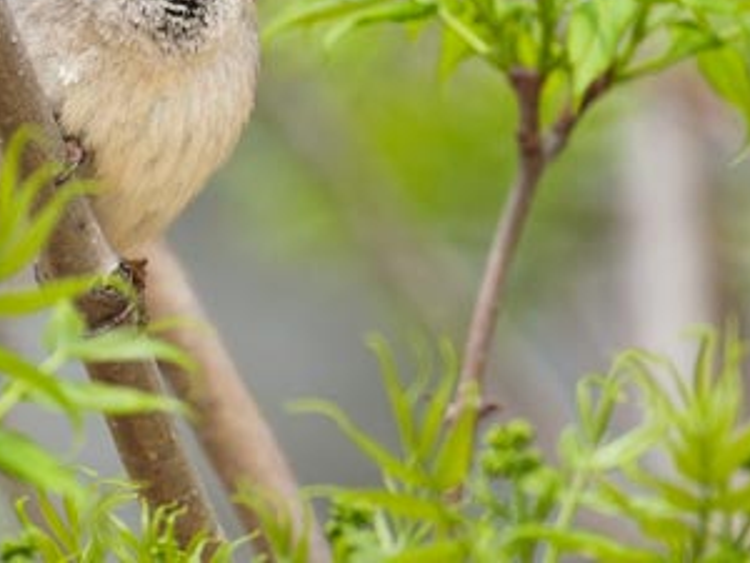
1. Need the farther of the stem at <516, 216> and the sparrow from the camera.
the sparrow
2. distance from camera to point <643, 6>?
roughly 0.680m
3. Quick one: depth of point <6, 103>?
roughly 0.635m
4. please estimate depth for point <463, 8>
roughly 0.687m
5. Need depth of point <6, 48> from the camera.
roughly 0.631m
